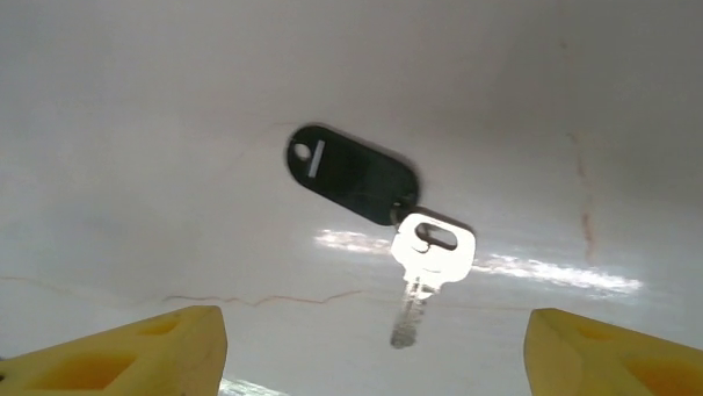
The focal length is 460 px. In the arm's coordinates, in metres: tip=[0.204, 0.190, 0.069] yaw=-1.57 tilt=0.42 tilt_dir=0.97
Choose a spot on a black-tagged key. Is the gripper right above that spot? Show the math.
Black-tagged key: at (428, 257)
Where the gripper would land: (436, 234)
Offset right in the image ≈ -0.002 m
Offset up in the image ≈ -0.008 m
Image right, in the arm's axes = (cos(yaw), sin(yaw)) = (cos(-1.57), sin(-1.57)) = (0.001, -1.000)
Image up, in the arm's axes = (-sin(yaw), cos(yaw)) = (1.000, 0.001)
Move = offset right × image right + offset up × image up = -0.002 × (0.001, -1.000) + (-0.008) × (1.000, 0.001) = (-0.008, 0.002) m
New position = tip + move = (0.204, 0.190) + (-0.008, 0.002) = (0.196, 0.192) m
Distance to move = √((-0.008)² + 0.002²) = 0.008 m
Lined up (within 0.02 m)? 0.008 < 0.02, so yes
